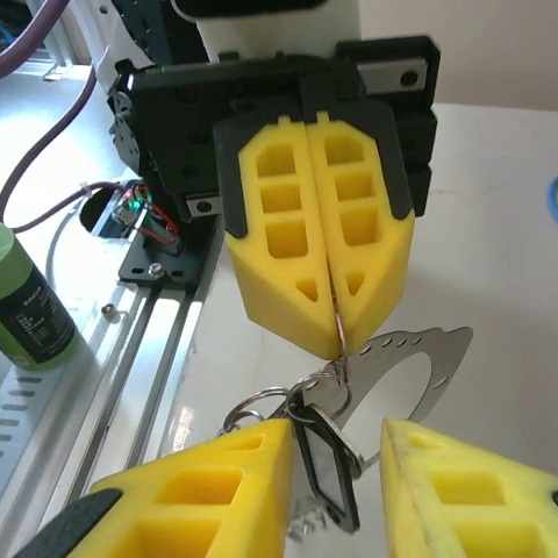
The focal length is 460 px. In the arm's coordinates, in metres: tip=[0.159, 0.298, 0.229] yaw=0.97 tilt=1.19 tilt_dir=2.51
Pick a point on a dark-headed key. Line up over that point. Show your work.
Dark-headed key: at (324, 471)
Where the gripper would land: (327, 499)
Gap right in the picture: about -0.001 m
Gap up in the picture: about 0.007 m
Picture right, in the arm's axes = (cos(yaw), sin(yaw)) = (cos(0.97), sin(0.97)) = (0.565, 0.825)
Picture up, in the arm's axes = (-sin(yaw), cos(yaw)) = (-0.825, 0.565)
Move = gap right * picture right + gap up * picture up = -0.001 * (0.565, 0.825) + 0.007 * (-0.825, 0.565) = (-0.006, 0.003) m
Target = tip + move = (0.159, 0.298) + (-0.006, 0.003) = (0.153, 0.301) m
Length of the move = sqrt((-0.006)^2 + 0.003^2) = 0.007 m
Lined up to begin with (within 0.02 m)? 0.007 < 0.02, so yes
